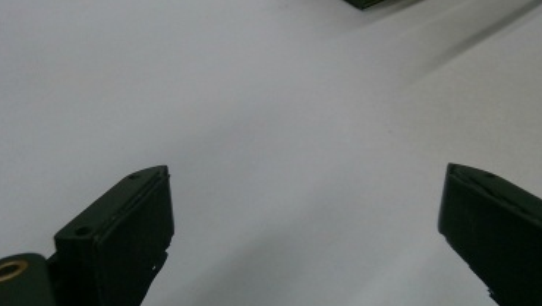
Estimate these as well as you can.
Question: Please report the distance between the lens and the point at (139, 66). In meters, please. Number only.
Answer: 0.216

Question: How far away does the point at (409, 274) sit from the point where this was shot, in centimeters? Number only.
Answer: 13.8

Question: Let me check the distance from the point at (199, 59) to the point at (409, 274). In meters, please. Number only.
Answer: 0.184

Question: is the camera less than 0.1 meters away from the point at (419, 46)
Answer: Nope

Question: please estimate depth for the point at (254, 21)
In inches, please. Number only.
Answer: 10.2

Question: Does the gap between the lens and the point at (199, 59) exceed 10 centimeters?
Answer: Yep

